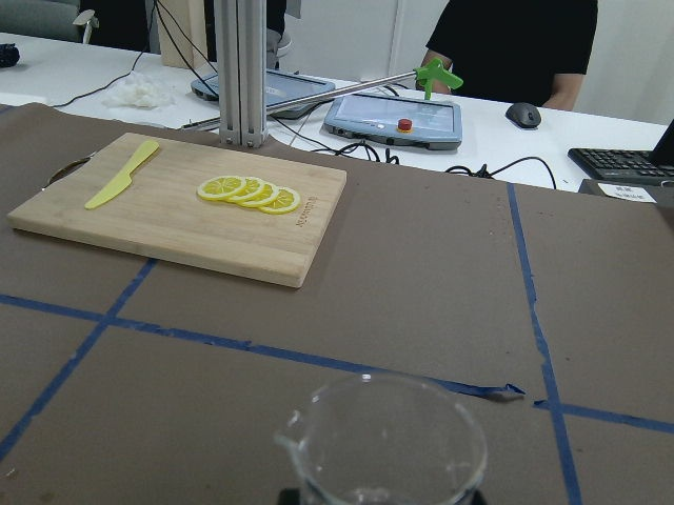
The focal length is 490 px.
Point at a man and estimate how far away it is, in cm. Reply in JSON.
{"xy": [513, 49], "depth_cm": 151.1}
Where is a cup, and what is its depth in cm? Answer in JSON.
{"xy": [377, 439], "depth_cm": 18.7}
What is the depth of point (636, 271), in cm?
56.6
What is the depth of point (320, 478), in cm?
18.1
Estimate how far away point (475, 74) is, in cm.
158.1
